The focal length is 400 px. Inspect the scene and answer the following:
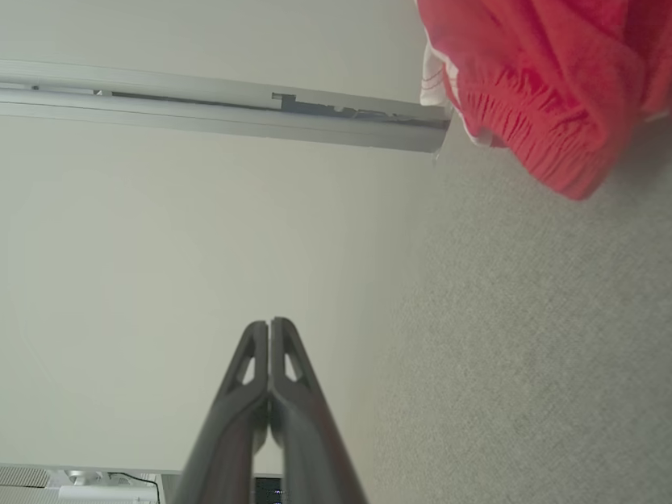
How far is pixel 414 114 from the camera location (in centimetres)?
65.4

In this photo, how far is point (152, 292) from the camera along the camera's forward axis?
2.394ft

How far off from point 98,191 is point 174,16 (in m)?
0.296

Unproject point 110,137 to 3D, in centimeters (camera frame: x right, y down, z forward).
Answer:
(-35.5, -18.4, 59.8)

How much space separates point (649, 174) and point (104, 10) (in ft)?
2.078

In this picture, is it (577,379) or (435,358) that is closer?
(577,379)

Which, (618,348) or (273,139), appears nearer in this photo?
(618,348)

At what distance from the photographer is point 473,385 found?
25.1 cm

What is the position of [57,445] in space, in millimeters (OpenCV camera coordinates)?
(-711, 495, 868)

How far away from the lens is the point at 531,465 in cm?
19.6

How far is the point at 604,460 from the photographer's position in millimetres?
162

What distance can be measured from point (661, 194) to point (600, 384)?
0.242 ft

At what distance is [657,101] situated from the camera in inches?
6.08

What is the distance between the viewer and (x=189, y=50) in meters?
0.566

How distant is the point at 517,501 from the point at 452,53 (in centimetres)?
21.5

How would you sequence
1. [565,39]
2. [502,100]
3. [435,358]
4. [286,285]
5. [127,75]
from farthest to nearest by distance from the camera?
[286,285], [127,75], [435,358], [502,100], [565,39]

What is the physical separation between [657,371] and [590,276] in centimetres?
4.5

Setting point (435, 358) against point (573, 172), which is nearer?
point (573, 172)

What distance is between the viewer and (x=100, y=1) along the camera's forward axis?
0.518 m

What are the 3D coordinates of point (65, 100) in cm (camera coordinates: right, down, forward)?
(-40.8, -23.4, 56.6)

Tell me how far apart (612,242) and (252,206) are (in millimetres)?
575

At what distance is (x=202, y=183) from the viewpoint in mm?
655

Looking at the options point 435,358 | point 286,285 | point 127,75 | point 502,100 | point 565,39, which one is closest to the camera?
point 565,39
